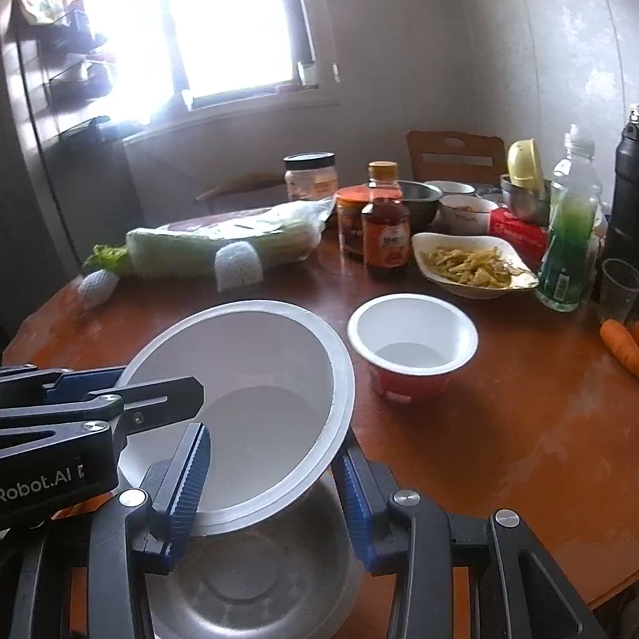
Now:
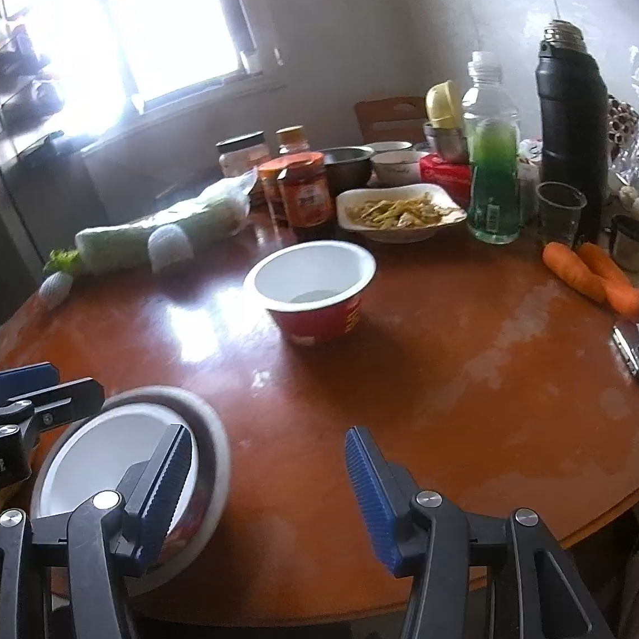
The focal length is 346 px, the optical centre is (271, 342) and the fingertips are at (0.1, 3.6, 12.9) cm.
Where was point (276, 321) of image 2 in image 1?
[371, 373]
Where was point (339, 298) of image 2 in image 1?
[450, 367]
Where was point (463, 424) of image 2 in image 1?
[537, 495]
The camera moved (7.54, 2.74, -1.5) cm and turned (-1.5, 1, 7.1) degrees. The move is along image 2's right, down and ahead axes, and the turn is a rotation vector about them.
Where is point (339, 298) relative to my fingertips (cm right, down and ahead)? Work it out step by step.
In image 1: (450, 367)
Lens distortion: too large to triangulate
Estimated depth ≈ 24.0 cm
Right of the camera = (x - centre x) · depth / focal length = (339 - 271) · 24.0 / 346 = 4.7 cm
Down from the camera = (y - centre y) · depth / focal length = (298 - 342) · 24.0 / 346 = -3.1 cm
From the fingertips = (right, down, depth) - fingertips = (4.7, -3.1, 24.0) - (0.1, 3.6, 12.9) = (4.6, -6.7, 11.1) cm
Between the fingers? no
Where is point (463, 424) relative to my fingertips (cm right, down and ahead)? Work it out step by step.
In image 1: (537, 495)
Lens distortion: too large to triangulate
Estimated depth ≈ 19.6 cm
Right of the camera ≈ 12.6 cm
Down from the camera ≈ 5.4 cm
From the fingertips = (right, down, depth) - fingertips = (12.6, 5.4, 19.6) - (0.1, 3.6, 12.9) = (12.5, 1.8, 6.7) cm
Between the fingers? no
